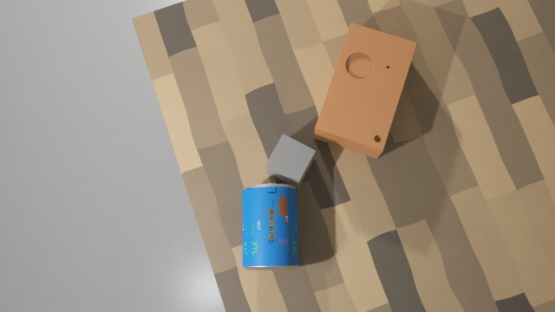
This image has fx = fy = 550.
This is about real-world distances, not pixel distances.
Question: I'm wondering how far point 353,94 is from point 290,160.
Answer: 12.4 cm.

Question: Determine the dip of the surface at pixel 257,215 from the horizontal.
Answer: 24°.

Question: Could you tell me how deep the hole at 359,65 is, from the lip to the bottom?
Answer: 0.4 cm.

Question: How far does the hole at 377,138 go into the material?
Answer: 0.8 cm.

